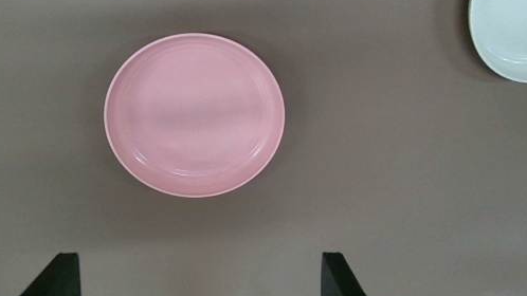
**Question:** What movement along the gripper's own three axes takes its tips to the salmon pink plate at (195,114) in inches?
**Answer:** left 1.1 inches, up 1.0 inches and forward 12.2 inches

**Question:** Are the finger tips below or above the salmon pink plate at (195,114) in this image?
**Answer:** below

